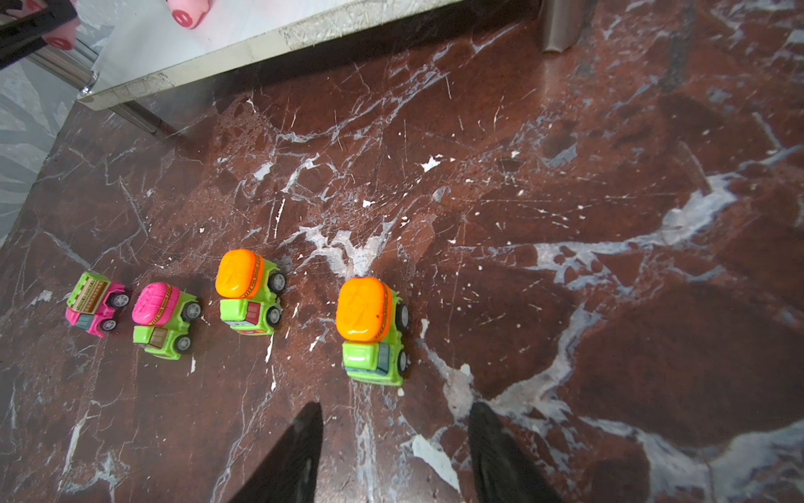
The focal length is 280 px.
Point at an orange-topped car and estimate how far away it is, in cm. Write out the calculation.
Pixel: (249, 281)
Opposite edges: (243, 333), (255, 253)
Span in pixels = √((255 − 243)² + (333 − 253)²) = 81 px
Actual span ≈ 5.0 cm
Distance from the camera = focal length × actual span / span in pixels = 280 × 5.0 / 81 = 17.3 cm
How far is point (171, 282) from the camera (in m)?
0.258
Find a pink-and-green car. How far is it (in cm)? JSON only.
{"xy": [166, 308], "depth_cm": 21.0}
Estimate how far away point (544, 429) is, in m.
0.125
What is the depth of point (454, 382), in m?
0.144
